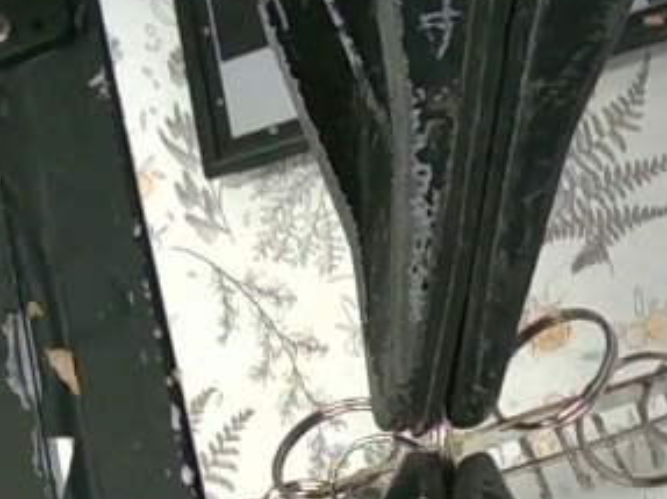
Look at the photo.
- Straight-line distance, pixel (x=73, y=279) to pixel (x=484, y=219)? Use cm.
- 36.6 cm
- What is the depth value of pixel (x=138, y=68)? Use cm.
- 49.0 cm
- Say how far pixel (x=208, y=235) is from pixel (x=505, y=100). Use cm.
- 34.0 cm
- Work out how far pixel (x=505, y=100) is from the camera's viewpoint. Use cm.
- 12.1 cm
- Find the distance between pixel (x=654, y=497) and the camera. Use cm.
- 36.0 cm
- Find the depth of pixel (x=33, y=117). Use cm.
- 50.0 cm
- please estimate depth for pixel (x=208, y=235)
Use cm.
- 45.2 cm
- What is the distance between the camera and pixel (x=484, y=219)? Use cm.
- 12.4 cm
